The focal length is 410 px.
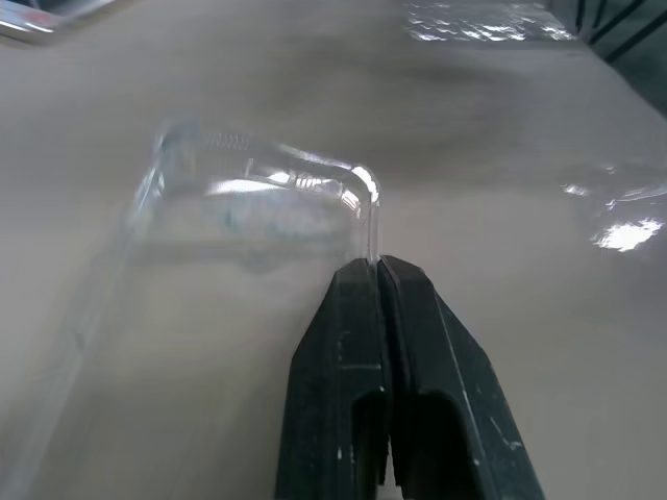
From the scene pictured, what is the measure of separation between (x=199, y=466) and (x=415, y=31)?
8.36 inches

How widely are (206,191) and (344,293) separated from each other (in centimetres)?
6.7

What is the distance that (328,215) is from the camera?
123 mm

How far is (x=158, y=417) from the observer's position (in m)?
0.08

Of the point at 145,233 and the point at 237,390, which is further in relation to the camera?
the point at 145,233

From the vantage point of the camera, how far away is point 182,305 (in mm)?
100

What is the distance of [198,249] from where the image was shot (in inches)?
4.37

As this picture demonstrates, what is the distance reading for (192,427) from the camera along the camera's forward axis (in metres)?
0.08

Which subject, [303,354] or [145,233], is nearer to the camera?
[303,354]

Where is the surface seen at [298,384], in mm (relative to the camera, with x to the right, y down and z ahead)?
(-5, 20, 60)

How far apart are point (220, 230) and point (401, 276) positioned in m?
0.06

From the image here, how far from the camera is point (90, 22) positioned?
19.0 cm

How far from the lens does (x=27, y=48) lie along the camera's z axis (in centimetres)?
17.0

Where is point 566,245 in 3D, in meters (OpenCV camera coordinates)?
(0.066, -0.002, 0.116)

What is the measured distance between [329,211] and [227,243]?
31mm

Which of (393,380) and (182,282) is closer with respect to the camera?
(393,380)

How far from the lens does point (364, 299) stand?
0.07 meters
